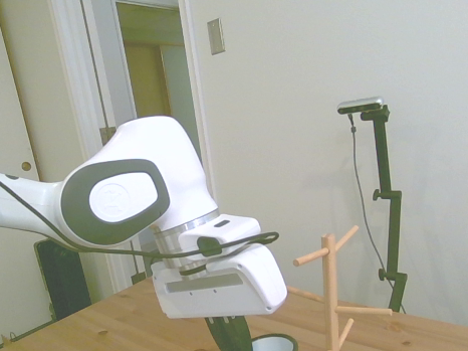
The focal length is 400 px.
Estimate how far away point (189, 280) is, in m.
0.501
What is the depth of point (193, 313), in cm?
51.4
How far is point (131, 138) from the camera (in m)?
0.435
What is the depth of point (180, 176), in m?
0.447
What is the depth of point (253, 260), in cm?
42.3
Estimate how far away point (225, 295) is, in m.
0.464
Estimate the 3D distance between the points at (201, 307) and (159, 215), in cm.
13.9
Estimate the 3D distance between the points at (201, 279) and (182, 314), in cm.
7.4
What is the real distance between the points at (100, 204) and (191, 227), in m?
0.105
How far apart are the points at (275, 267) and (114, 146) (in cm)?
21.9
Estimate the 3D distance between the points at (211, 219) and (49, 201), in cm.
19.5
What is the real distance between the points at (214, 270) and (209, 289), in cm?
3.0
